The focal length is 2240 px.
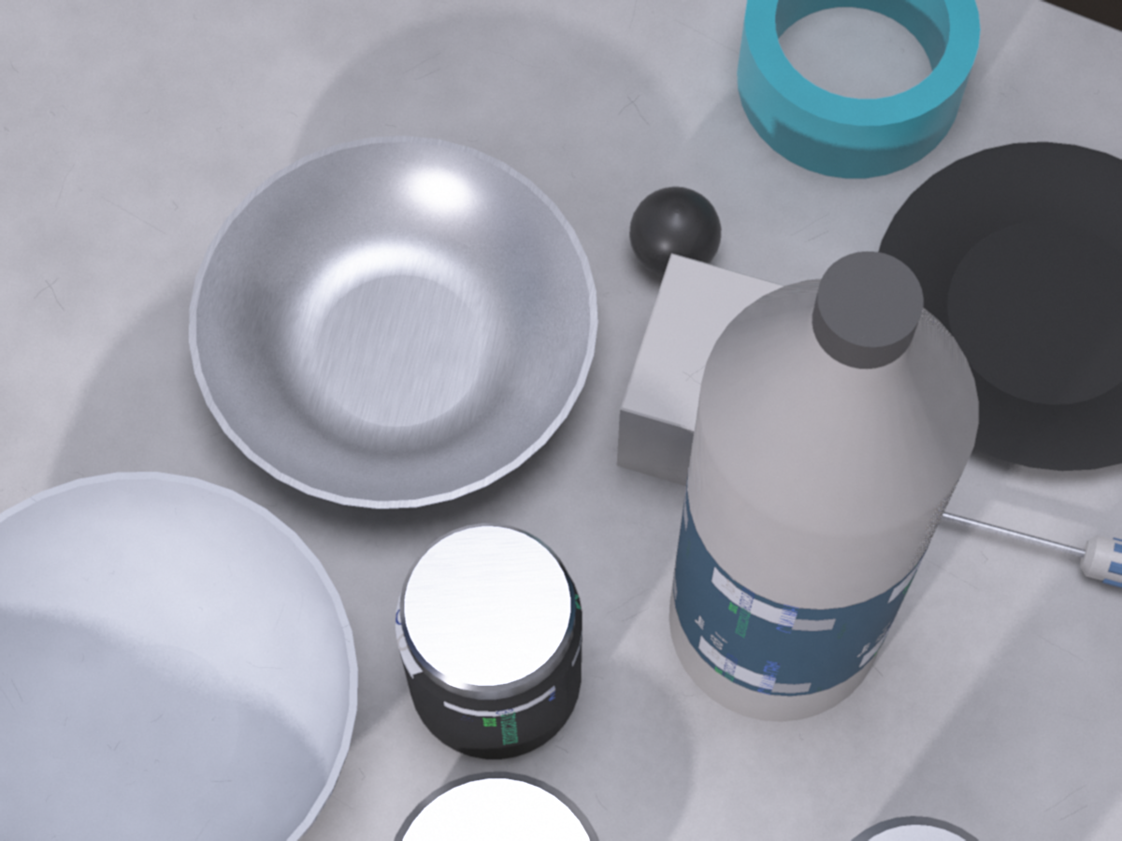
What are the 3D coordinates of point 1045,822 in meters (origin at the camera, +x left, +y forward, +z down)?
(-0.193, 0.893, 0.160)

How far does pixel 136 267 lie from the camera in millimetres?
985

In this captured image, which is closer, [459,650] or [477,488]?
[459,650]

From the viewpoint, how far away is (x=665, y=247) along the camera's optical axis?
0.951 metres

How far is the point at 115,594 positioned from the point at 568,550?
0.614 ft

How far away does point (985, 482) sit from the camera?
0.946m

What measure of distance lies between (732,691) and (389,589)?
0.493 ft

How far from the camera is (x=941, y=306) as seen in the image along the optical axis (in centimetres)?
97.1

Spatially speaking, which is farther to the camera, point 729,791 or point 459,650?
point 729,791

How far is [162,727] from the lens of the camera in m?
0.904

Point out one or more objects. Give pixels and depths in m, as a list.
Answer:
- jar [491,640]: 0.816 m

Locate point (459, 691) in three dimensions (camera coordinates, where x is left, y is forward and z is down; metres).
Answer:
(0.037, 0.817, 0.099)

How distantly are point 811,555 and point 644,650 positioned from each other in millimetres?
217

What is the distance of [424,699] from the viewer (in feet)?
2.789

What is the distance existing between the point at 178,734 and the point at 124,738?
0.070ft

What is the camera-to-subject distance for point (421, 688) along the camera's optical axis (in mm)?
836

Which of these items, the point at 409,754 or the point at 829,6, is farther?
the point at 829,6

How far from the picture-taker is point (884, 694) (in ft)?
2.993
